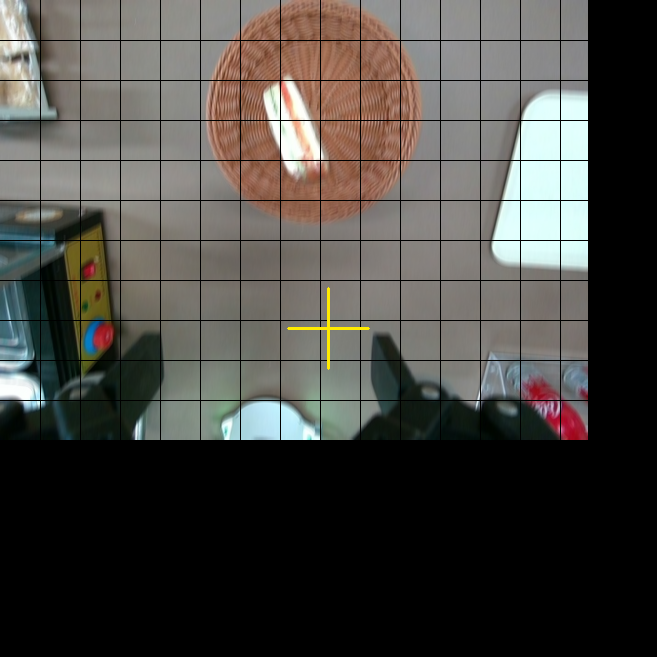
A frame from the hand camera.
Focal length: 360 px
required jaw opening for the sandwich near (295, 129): 0.055 m
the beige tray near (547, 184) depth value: 0.545 m
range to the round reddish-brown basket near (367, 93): 0.513 m
